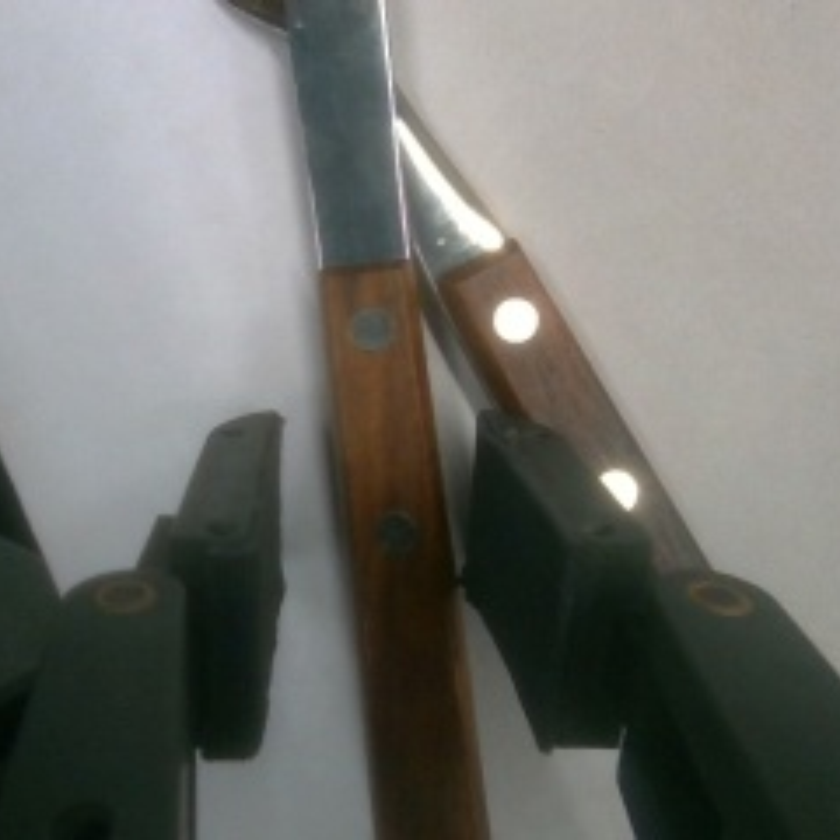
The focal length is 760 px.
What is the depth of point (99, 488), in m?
0.116
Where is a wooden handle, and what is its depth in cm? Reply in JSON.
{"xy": [411, 645], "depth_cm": 10.3}
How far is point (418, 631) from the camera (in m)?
0.103
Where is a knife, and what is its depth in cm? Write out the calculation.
Pixel: (537, 372)
Edge pixels: (480, 378), (565, 322)
Size in pixels = sqrt((565 - 480)^2 + (378 - 322)^2) = 102 px
Actual size ≈ 1.4 cm
Depth = focal length * actual size / size in pixels = 760 * 1.4 / 102 = 10.4 cm
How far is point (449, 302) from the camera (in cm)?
10.6
